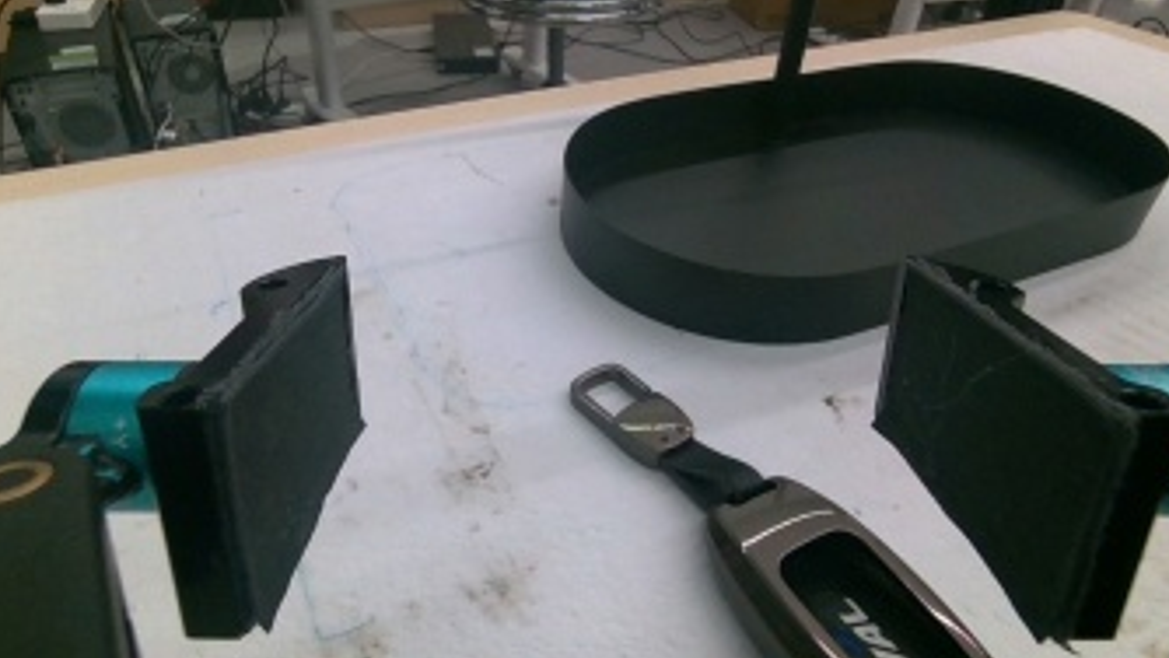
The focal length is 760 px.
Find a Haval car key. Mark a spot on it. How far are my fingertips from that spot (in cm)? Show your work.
Where the fingertips would meet: pixel (618, 348), depth ≈ 11.4 cm
Haval car key: pixel (869, 649), depth ≈ 17.3 cm
Ahead = object depth - fingertip depth = 17.3 - 11.4 = 5.9 cm
Right of the fingertips ≈ 6.3 cm
Down from the fingertips ≈ 7.3 cm
Total distance = √(ahead² + right² + down²) = √(5.9² + 6.3² + 7.3²) = 11.3 cm
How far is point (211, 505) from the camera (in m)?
0.069
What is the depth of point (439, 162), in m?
0.377
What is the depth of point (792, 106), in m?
0.401
